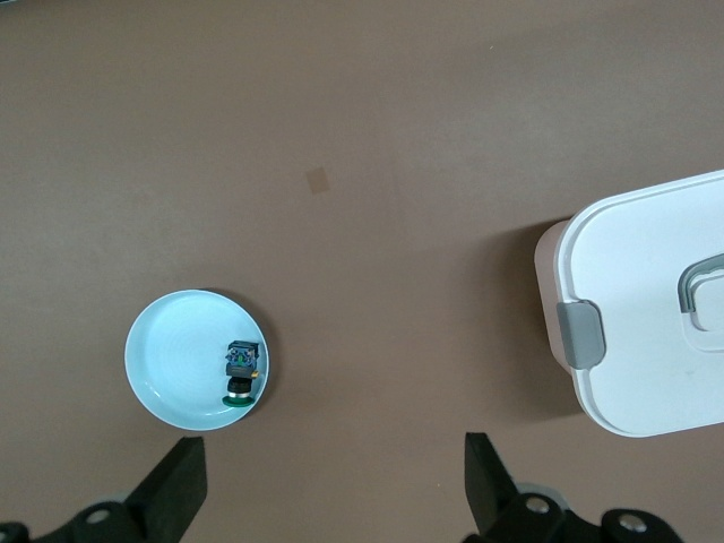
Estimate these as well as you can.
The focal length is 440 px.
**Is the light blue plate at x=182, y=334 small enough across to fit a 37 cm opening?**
yes

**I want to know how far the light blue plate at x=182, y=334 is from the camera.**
Depth: 22.4 in.

